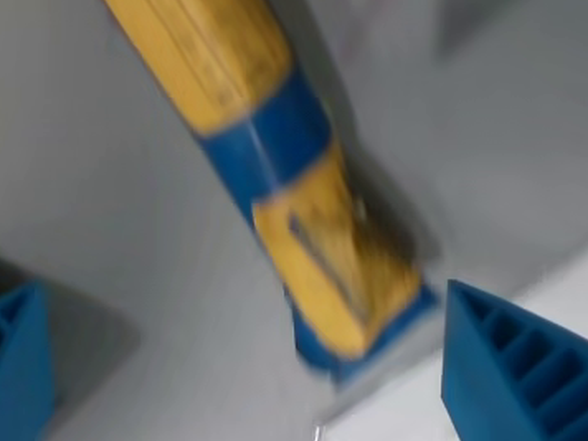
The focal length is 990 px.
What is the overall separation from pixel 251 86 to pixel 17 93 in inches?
2.75

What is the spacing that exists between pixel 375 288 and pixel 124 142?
0.258ft

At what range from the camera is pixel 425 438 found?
0.305 meters

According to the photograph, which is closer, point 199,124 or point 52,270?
point 199,124

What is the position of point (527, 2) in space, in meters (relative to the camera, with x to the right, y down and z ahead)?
(0.060, -0.056, 0.265)

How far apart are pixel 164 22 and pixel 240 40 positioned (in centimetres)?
1.8

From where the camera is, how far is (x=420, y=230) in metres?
0.284

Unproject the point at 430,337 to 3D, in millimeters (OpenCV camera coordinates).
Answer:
(40, 35, 295)

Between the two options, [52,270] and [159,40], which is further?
[52,270]

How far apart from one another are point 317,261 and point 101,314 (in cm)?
7.3

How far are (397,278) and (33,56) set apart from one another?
4.38 inches

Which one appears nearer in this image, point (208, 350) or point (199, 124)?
point (199, 124)

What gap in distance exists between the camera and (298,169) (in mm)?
244

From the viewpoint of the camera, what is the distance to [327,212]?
24.8 centimetres

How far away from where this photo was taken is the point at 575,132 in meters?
0.277

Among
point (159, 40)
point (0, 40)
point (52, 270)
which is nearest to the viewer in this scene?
point (159, 40)

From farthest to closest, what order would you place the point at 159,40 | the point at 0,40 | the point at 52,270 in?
the point at 52,270
the point at 0,40
the point at 159,40

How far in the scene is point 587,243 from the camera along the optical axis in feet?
0.944

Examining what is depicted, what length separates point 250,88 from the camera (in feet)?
0.776

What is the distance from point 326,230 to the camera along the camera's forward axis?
24.9 cm

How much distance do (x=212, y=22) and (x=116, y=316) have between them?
0.098 meters

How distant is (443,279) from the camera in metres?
0.289

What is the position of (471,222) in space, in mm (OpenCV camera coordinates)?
(50, 1, 284)
